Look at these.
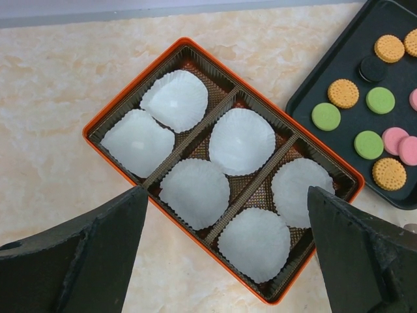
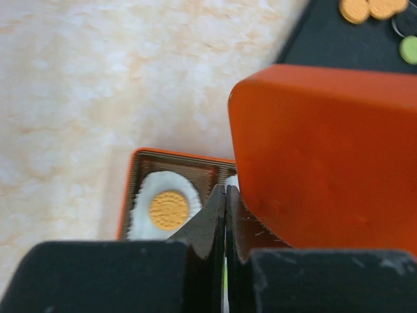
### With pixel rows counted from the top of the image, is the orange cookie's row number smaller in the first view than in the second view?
yes

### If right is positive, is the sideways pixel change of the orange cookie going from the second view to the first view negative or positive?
positive

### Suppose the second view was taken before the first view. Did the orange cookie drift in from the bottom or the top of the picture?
the bottom

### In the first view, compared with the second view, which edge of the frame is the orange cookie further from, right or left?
left

